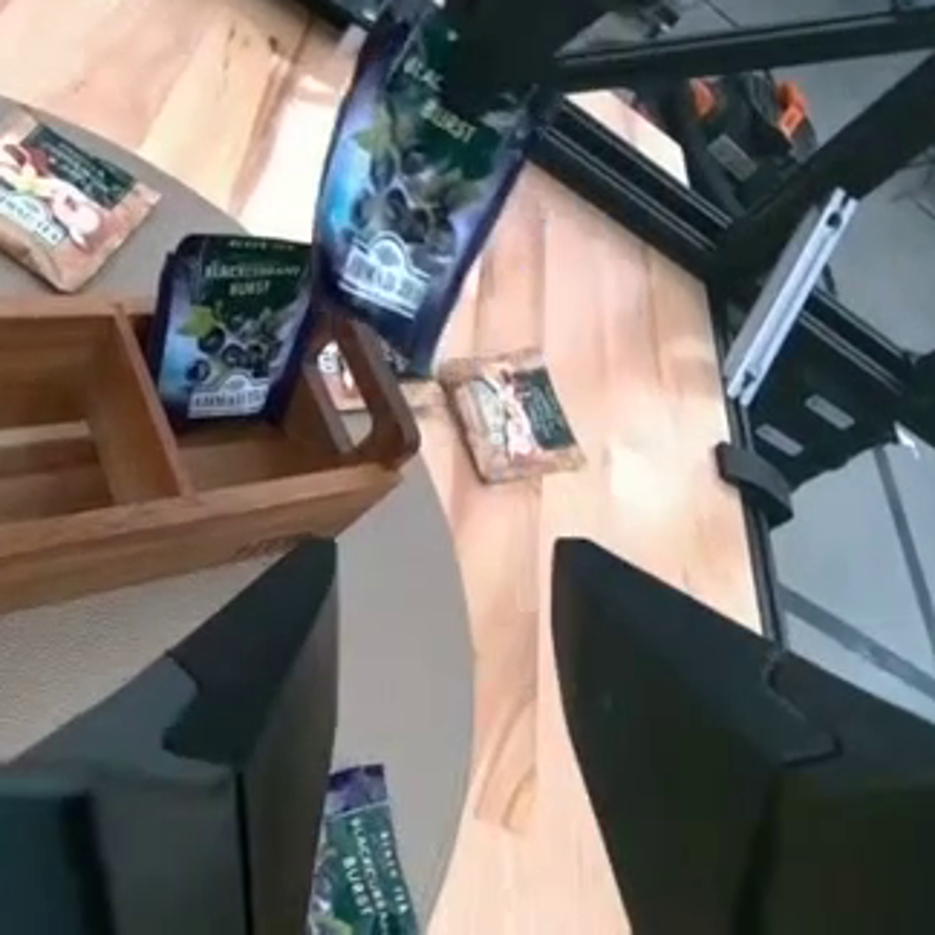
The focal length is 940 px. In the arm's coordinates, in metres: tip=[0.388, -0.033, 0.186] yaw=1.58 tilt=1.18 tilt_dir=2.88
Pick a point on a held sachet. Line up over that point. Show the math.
Held sachet: pixel (405, 151)
Going straight down, the gripper lands: left of the picture
Gap right in the picture: about 0.010 m
Gap up in the picture: about 0.128 m
Picture right, in the arm's axes = (cos(yaw), sin(yaw)) = (cos(1.58), sin(1.58)) = (-0.009, 1.000)
Picture up, in the arm's axes = (-sin(yaw), cos(yaw)) = (-1.000, -0.009)
Move = gap right * picture right + gap up * picture up = 0.010 * (-0.009, 1.000) + 0.128 * (-1.000, -0.009) = (-0.128, 0.009) m
Target = tip + move = (0.388, -0.033) + (-0.128, 0.009) = (0.260, -0.024) m
Length of the move = sqrt((-0.128)^2 + 0.009^2) = 0.128 m
Lined up before the move (within 0.02 m)? 0.128 >= 0.02, so no
